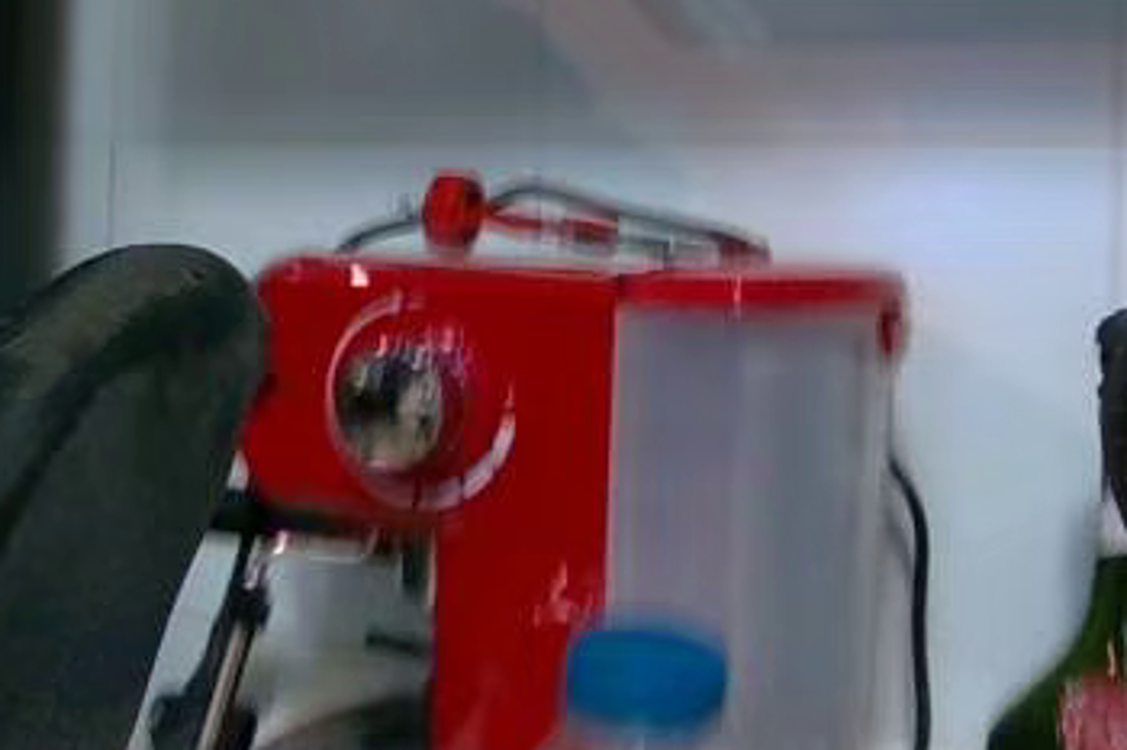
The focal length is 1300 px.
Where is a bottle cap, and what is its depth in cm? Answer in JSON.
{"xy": [648, 684], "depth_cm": 22.9}
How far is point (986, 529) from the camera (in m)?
0.565
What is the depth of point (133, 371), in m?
0.078
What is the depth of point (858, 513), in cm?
45.4
